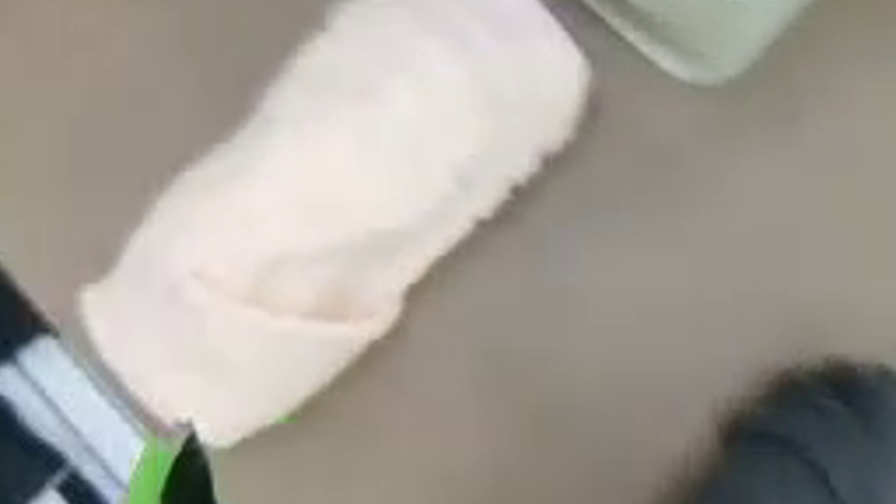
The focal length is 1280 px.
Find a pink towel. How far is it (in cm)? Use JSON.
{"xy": [271, 267], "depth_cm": 47.9}
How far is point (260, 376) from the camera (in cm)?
49.2
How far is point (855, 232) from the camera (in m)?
0.569
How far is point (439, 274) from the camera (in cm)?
56.0
